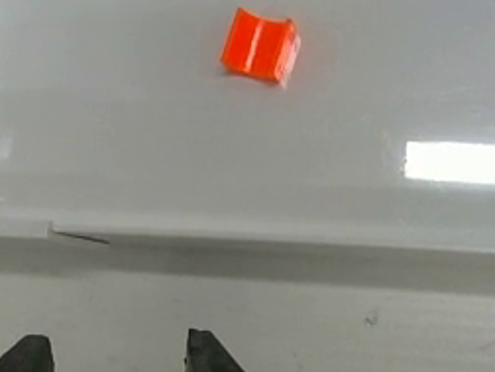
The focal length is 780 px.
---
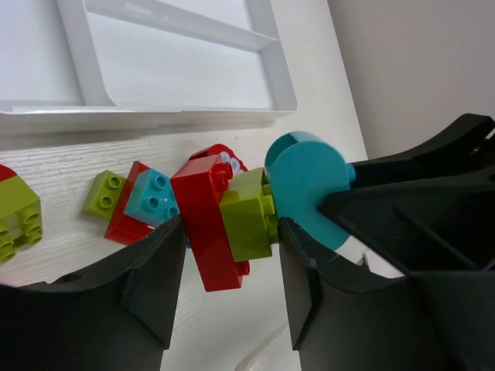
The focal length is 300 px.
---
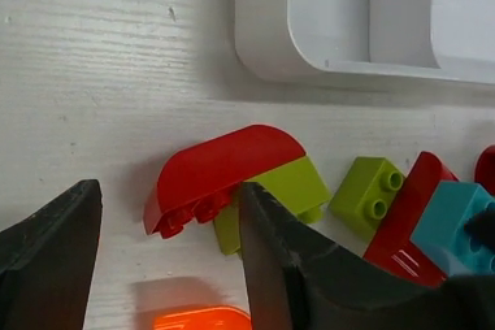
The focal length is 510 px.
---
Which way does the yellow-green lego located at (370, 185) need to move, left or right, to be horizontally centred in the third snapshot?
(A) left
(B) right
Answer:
(A) left
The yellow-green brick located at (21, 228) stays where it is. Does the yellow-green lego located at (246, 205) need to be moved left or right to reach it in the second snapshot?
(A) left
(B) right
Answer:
(A) left
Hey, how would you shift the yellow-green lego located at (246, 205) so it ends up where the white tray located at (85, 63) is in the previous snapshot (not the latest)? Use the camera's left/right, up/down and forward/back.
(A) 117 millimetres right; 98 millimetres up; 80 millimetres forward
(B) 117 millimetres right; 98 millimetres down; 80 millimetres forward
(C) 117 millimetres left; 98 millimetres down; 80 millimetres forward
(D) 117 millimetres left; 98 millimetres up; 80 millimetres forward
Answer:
(D) 117 millimetres left; 98 millimetres up; 80 millimetres forward
